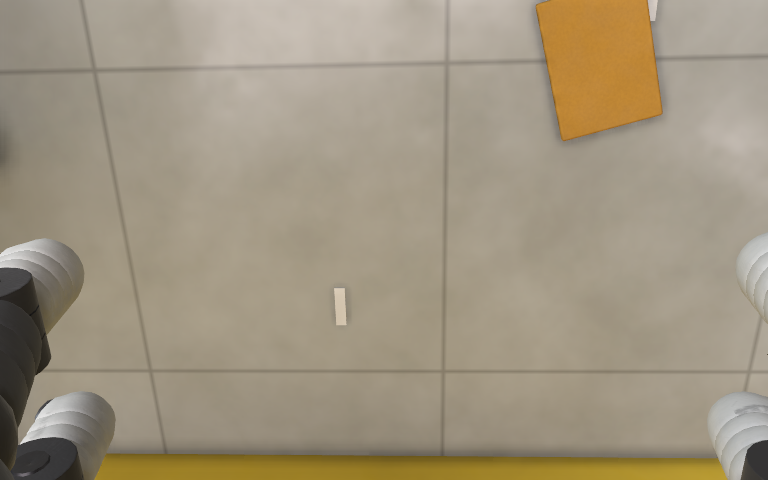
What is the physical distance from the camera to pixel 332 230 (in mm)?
1159

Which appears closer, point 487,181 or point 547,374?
point 487,181

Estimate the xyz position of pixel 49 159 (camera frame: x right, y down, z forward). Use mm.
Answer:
(-604, -145, 1131)

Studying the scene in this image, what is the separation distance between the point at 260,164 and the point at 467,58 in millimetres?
403

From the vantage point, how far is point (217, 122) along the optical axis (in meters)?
1.094

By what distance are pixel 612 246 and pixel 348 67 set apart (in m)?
0.574

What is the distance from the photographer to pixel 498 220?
1.139 m

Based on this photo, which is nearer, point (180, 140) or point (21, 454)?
point (21, 454)

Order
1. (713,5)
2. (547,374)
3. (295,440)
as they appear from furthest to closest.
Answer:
1. (295,440)
2. (547,374)
3. (713,5)

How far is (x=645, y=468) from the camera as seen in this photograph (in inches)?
50.70

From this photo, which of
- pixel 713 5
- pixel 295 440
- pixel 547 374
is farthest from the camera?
pixel 295 440

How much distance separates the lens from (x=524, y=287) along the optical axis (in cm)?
118.6

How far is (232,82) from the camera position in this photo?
1068mm

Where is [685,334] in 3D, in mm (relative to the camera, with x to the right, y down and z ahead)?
(581, 182, 1208)

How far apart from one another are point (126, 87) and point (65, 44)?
4.62 inches

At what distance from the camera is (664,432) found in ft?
4.240

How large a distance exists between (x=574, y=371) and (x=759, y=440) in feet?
3.902

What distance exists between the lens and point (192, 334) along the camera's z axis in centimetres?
125.2

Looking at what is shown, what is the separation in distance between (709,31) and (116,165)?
1033 mm

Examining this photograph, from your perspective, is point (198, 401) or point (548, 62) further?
point (198, 401)

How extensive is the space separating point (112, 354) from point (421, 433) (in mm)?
657

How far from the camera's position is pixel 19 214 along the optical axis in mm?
1173

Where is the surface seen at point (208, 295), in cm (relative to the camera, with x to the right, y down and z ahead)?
(-34.1, 10.8, 121.9)
